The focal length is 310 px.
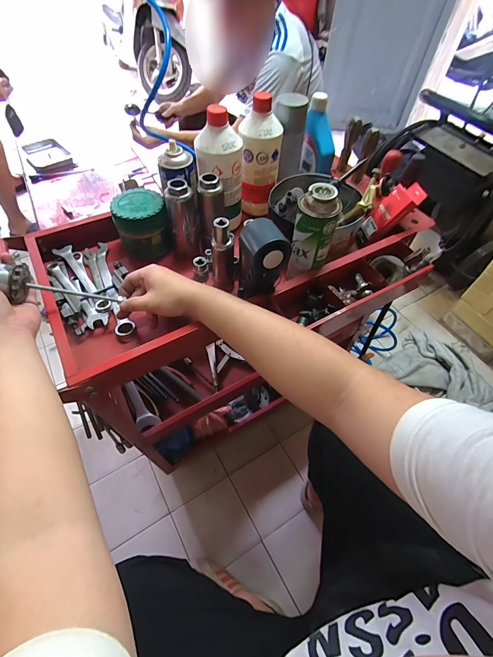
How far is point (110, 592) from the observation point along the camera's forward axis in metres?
0.235

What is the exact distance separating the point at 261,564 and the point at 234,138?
1074 mm

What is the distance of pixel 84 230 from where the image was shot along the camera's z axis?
625mm

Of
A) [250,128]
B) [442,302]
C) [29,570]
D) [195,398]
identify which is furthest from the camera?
[442,302]

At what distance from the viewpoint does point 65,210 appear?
1.547 m

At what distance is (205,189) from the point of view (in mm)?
547

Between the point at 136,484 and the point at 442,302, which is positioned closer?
the point at 136,484

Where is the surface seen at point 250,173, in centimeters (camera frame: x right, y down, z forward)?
(0.8, -31.8, 63.6)

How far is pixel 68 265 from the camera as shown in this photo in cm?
59.9

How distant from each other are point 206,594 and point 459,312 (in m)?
1.388

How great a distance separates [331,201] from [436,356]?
102.6 centimetres

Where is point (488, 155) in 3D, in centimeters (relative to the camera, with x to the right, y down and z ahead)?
(81.5, -58.2, 104.1)

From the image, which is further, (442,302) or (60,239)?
(442,302)

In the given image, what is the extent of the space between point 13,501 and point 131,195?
20.72 inches

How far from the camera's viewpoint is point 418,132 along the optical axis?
1.168 metres

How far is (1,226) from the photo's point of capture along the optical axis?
182.6cm

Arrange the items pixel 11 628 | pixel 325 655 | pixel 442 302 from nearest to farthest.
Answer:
pixel 11 628
pixel 325 655
pixel 442 302

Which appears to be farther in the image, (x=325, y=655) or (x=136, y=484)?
(x=136, y=484)

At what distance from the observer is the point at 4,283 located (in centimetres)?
42.0

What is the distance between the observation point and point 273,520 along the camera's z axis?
945 millimetres

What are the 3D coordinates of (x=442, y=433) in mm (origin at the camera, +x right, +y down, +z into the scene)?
(154, 83, 244)

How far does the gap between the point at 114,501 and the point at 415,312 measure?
4.802ft

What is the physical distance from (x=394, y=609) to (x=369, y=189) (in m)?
0.626
